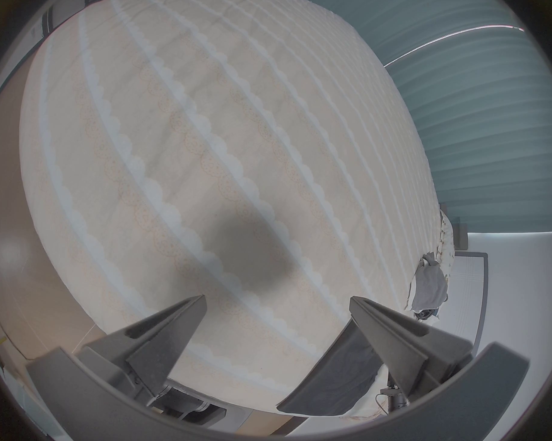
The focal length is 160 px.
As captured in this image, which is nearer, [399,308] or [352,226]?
[352,226]

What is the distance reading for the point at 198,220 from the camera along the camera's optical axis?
13.4cm

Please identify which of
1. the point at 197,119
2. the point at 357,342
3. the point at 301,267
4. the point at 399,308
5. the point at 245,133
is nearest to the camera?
the point at 197,119

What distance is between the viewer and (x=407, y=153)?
1.512ft

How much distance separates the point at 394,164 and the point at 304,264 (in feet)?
1.33

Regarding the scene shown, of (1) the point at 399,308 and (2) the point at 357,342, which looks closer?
(2) the point at 357,342

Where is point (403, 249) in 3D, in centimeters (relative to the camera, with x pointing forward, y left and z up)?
(36.6, -36.4, -8.2)

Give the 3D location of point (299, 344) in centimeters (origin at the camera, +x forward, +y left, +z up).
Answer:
(18.2, -3.3, -17.3)

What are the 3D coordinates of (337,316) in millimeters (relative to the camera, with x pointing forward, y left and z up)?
(220, -101, -156)

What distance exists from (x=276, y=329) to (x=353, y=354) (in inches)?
8.18

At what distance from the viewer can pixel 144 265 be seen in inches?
4.22

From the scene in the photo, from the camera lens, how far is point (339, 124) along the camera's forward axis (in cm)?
24.1

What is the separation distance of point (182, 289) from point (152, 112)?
0.574 feet

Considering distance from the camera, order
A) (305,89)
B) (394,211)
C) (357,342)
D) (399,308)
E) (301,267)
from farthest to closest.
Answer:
(399,308), (394,211), (357,342), (305,89), (301,267)

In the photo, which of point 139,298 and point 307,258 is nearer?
point 139,298

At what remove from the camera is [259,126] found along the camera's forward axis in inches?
6.58

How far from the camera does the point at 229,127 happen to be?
151mm

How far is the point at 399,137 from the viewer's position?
42.9cm

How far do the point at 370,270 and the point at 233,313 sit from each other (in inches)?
10.24

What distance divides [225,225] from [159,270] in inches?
2.89

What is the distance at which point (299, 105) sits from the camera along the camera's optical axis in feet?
0.65

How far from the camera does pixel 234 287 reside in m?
0.15

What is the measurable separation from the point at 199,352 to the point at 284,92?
13.30 inches
